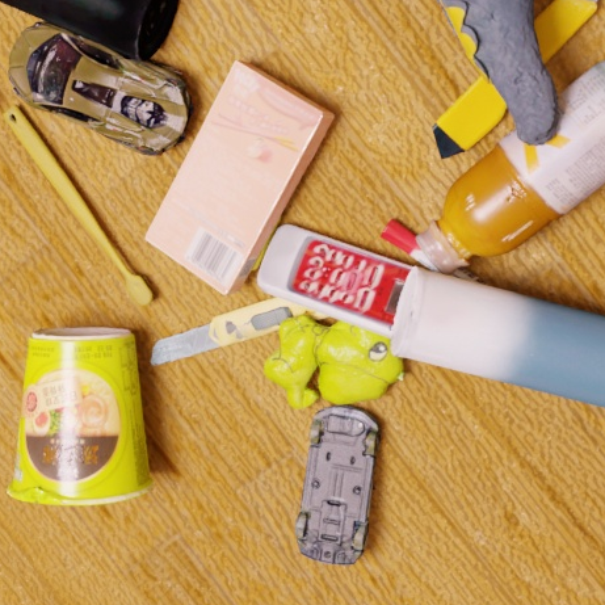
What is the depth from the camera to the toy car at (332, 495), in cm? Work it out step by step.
Edge pixels: (351, 406), (325, 563)
Physical size across the view ≈ 12.1 cm
Size in the image = sqrt((351 - 325)^2 + (563 - 406)^2) = 159 px
Focal length ≈ 1200 px
Depth = focal length * physical size / size in the image = 1200 * 12.1 / 159 = 91.3 cm
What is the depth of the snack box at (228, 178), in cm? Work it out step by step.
Edge pixels: (286, 86), (188, 271)
Physical size across the view ≈ 15.6 cm
Size in the image = sqrt((286 - 188)^2 + (271 - 86)^2) = 209 px
Depth = focal length * physical size / size in the image = 1200 * 15.6 / 209 = 89.6 cm
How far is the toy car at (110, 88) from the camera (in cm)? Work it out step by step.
Edge pixels: (9, 58), (189, 121)
Physical size across the view ≈ 14.5 cm
Size in the image = sqrt((189 - 9)^2 + (121 - 58)^2) = 191 px
Depth = focal length * physical size / size in the image = 1200 * 14.5 / 191 = 91.1 cm
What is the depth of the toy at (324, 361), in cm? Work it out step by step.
Edge pixels: (263, 365), (403, 365)
Physical size across the view ≈ 10.5 cm
Size in the image = 403 - 263 = 140 px
Depth = focal length * physical size / size in the image = 1200 * 10.5 / 140 = 90.0 cm
